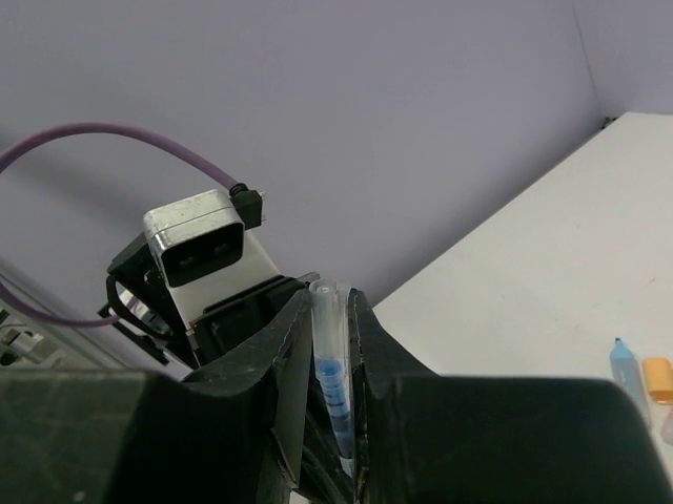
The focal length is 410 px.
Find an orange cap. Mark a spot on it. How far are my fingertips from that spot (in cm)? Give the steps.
Where the fingertips would meet: pixel (329, 301), depth ≈ 14.9 cm
Orange cap: pixel (657, 366), depth ≈ 41.5 cm
Forward = object depth - fingertip depth = 41.5 - 14.9 = 26.6 cm
Right of the fingertips ≈ 32.3 cm
Down from the fingertips ≈ 10.1 cm
Straight-line distance = √(forward² + right² + down²) = √(26.6² + 32.3² + 10.1²) = 43.0 cm
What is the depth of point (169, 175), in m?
0.606
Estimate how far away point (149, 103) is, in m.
0.565
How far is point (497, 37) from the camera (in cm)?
70.5
